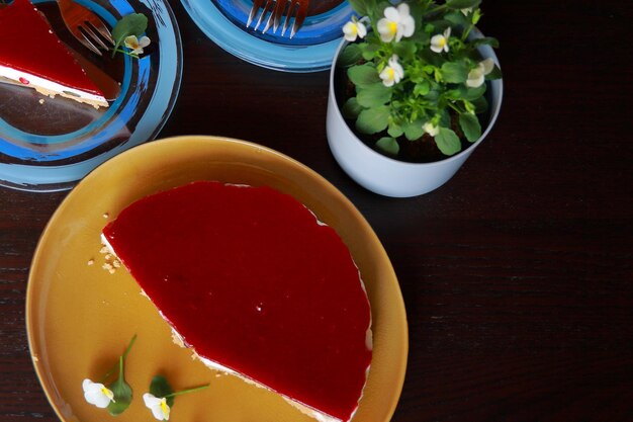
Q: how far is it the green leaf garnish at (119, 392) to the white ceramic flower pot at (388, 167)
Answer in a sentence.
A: My estimate is 25.2 cm.
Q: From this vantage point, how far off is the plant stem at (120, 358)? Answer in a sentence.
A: That's 79.3 cm.
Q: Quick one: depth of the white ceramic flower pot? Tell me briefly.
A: 76.7 cm or so.
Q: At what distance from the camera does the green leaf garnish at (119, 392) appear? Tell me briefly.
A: Maybe 78.7 cm.
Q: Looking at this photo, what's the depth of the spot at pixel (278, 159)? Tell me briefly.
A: 81.8 cm.
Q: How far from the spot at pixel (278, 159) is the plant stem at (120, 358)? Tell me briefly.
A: 18.6 cm or so.
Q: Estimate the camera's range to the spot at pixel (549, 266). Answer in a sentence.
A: It's roughly 84.5 cm from the lens.
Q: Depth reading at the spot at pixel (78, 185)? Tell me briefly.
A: Somewhere near 79.5 cm.
